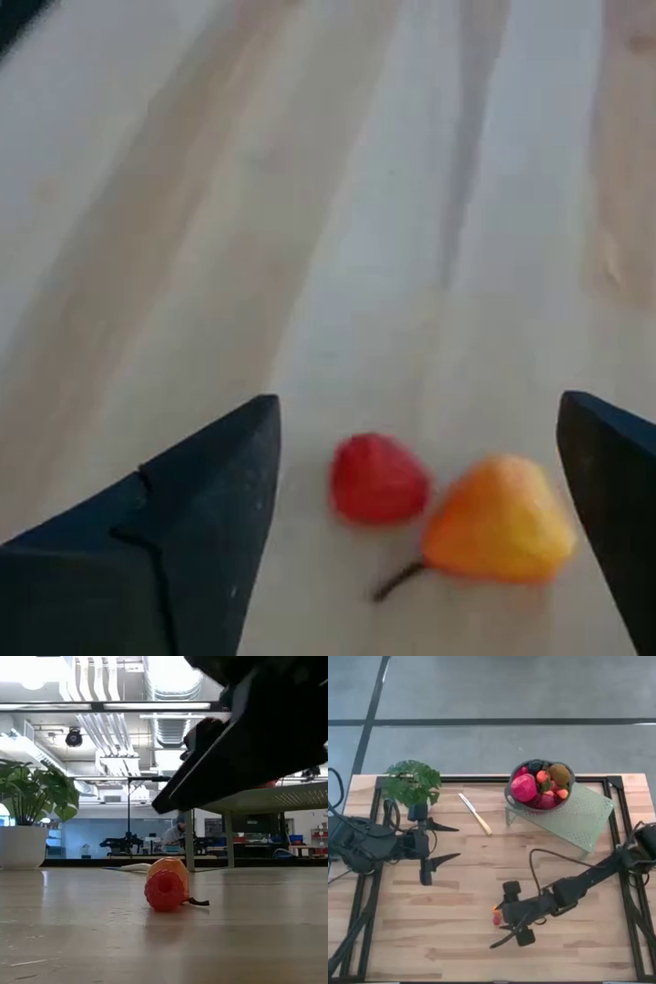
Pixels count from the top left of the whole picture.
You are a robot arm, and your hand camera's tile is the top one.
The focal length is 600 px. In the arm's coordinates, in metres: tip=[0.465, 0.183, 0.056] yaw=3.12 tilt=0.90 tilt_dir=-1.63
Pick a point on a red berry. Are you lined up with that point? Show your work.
Red berry: pixel (379, 478)
Where the gripper would land if lowered vertically: (412, 493)
Gap right in the image ~ -0.008 m
Gap up in the image ~ 0.003 m
Image right, in the arm's axes = (cos(yaw), sin(yaw)) = (cos(3.12), sin(3.12)) = (-1.000, 0.022)
Image up, in the arm's axes = (-sin(yaw), cos(yaw)) = (-0.022, -1.000)
Move = gap right * image right + gap up * image up = -0.008 * (-1.000, 0.022) + 0.003 * (-0.022, -1.000) = (0.008, -0.003) m
Target = tip + move = (0.465, 0.183) + (0.008, -0.003) = (0.473, 0.180) m
Distance to move = sqrt(0.008**2 + (-0.003)**2) = 0.009 m
Lined up (within 0.02 m)? 0.009 < 0.02, so yes
